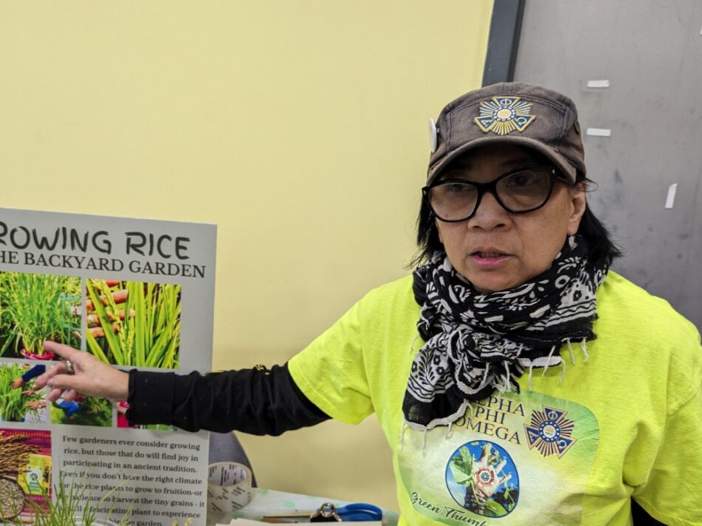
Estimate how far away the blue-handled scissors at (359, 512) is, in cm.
113.5
